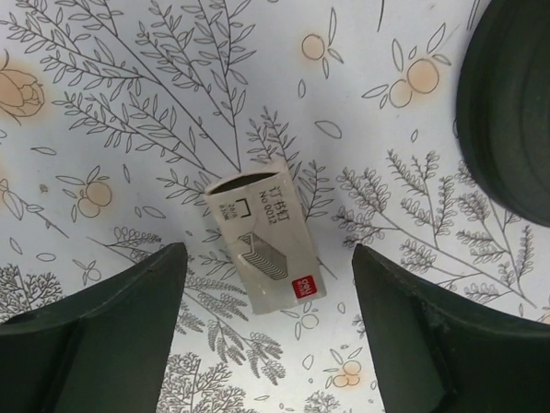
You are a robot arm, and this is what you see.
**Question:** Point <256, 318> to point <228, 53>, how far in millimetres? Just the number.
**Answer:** 112

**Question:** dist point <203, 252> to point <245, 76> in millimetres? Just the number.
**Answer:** 72

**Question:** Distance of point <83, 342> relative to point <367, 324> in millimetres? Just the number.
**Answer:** 92

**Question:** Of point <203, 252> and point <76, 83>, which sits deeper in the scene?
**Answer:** point <203, 252>

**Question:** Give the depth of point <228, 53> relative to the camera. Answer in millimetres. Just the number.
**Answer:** 126

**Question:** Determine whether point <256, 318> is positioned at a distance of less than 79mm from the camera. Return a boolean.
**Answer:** false

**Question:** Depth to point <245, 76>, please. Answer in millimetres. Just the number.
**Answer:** 129

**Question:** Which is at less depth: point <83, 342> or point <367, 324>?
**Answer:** point <83, 342>

